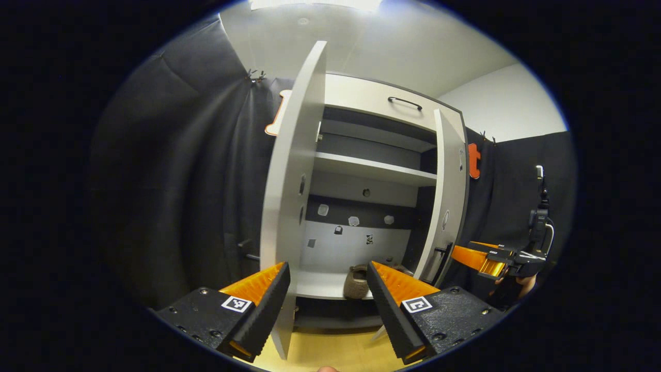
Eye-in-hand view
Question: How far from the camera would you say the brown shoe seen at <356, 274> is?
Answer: Around 18.3 inches

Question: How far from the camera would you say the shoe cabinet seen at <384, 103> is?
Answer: Around 16.0 inches

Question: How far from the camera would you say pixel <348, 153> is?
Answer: Around 24.6 inches

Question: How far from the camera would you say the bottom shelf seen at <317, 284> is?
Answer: Around 17.0 inches

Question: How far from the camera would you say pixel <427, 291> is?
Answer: Around 3.0 inches

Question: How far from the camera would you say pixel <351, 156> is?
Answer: Around 24.7 inches

